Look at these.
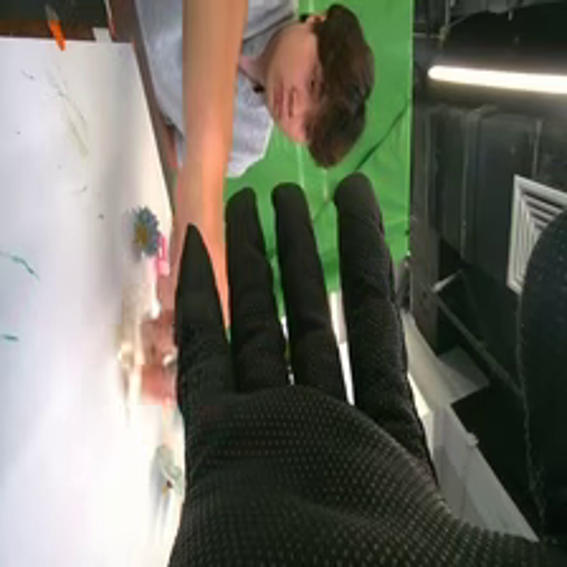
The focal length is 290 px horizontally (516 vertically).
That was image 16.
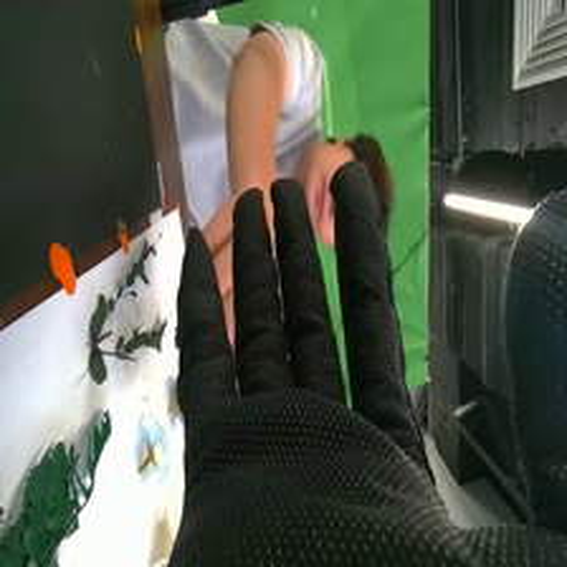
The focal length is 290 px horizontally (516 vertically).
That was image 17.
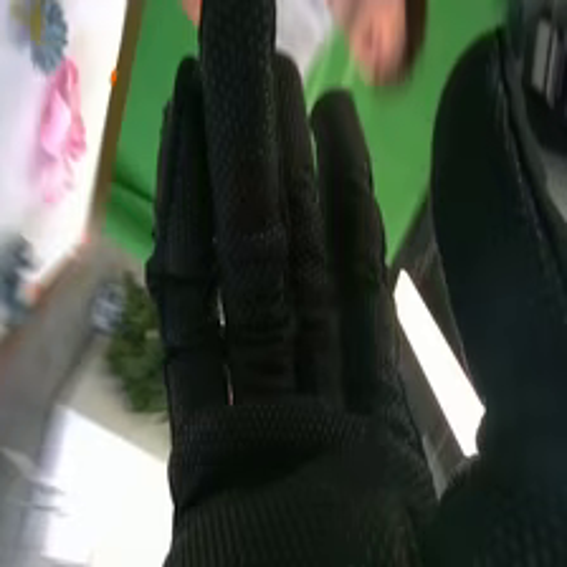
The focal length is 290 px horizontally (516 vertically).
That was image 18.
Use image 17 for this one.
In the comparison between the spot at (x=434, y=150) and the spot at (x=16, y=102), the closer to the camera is the spot at (x=16, y=102).
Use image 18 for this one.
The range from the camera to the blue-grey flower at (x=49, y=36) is 0.2 m.
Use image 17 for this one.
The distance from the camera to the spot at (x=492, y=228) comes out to 1.9 m.
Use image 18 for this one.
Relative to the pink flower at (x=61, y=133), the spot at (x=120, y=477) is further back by 1.8 m.
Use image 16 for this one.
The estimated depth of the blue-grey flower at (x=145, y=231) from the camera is 0.3 m.
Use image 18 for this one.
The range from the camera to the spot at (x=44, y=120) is 0.2 m.
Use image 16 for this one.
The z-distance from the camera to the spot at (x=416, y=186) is 2.4 m.
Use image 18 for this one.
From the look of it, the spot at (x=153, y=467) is 2.1 m from the camera.
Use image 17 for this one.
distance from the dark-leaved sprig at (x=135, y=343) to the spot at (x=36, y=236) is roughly 0.1 m
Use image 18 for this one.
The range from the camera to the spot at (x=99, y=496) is 2.0 m.
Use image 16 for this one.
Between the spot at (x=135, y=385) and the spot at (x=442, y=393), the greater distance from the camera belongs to the spot at (x=442, y=393).
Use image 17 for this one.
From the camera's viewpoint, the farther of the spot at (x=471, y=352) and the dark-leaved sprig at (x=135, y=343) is the spot at (x=471, y=352).
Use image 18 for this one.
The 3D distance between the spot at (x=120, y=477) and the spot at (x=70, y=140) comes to 2.2 m.
